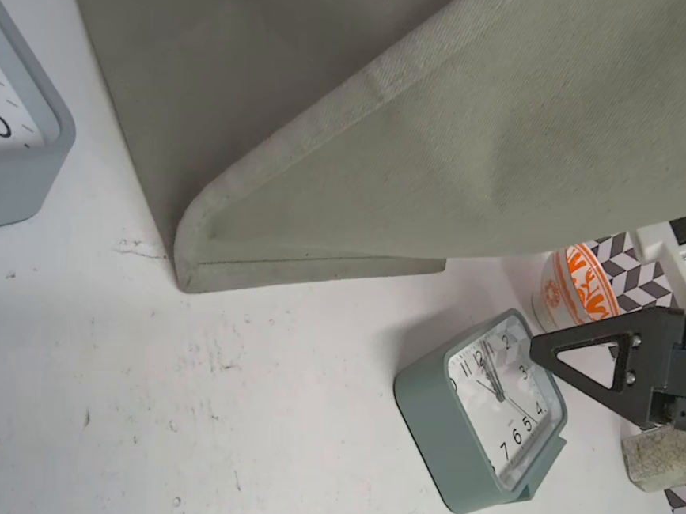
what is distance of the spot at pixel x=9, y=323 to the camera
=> around 0.204 metres
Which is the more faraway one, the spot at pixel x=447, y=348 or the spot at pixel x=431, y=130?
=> the spot at pixel x=447, y=348
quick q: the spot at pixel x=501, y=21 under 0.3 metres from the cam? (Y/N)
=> Y
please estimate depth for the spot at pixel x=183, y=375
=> around 0.249 metres
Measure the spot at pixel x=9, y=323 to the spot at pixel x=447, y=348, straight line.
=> around 0.241 metres
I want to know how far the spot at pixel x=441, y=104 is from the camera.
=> around 0.198 metres
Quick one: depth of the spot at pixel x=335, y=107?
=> around 0.199 metres
